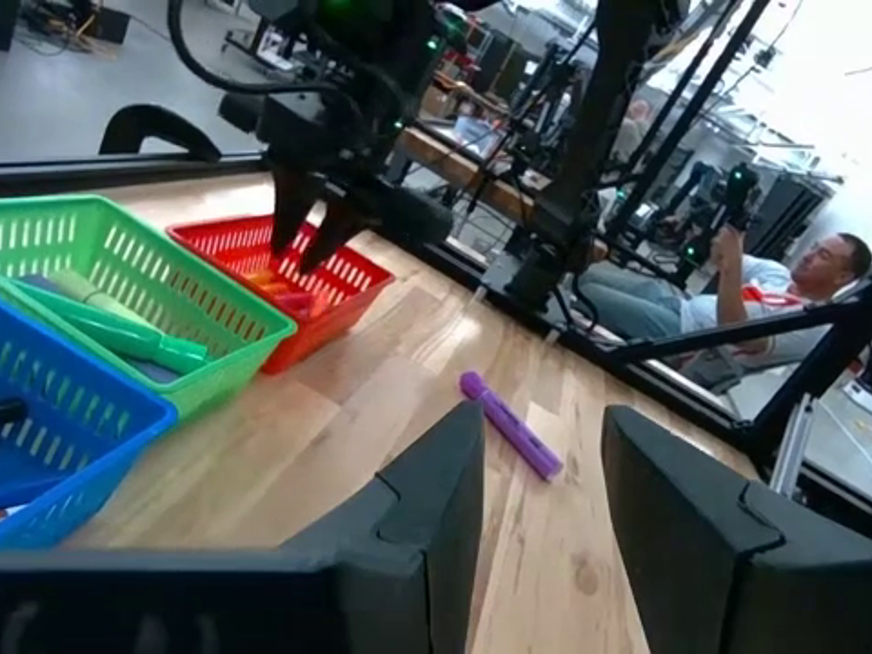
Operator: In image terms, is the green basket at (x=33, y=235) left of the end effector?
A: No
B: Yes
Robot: B
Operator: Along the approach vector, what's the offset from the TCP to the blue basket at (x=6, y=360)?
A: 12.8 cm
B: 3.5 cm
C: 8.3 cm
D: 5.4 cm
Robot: A
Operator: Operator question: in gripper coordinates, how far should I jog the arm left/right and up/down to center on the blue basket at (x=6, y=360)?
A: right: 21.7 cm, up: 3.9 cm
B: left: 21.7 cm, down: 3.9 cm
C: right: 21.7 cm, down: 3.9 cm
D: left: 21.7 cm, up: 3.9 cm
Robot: B
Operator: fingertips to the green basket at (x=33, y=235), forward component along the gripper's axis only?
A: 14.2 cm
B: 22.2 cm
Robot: B
